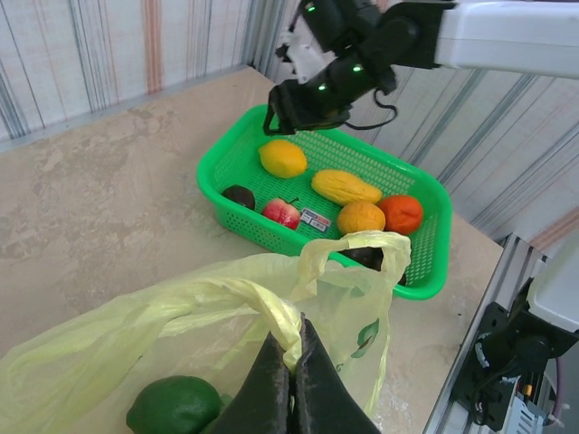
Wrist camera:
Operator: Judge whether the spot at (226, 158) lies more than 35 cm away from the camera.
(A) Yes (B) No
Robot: (A) Yes
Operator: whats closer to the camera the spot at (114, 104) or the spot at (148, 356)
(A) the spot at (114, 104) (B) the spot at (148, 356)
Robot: (B) the spot at (148, 356)
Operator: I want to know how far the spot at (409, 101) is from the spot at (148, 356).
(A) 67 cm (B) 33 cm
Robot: (A) 67 cm
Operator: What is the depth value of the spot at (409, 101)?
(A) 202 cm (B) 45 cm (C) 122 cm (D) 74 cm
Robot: (D) 74 cm
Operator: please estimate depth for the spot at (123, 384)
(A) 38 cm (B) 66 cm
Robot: (A) 38 cm
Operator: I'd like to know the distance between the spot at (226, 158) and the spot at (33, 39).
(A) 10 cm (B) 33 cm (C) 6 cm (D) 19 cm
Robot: (B) 33 cm
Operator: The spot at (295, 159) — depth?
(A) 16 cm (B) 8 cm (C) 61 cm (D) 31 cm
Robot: (C) 61 cm
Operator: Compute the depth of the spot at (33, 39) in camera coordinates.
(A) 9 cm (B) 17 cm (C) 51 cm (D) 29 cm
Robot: (C) 51 cm
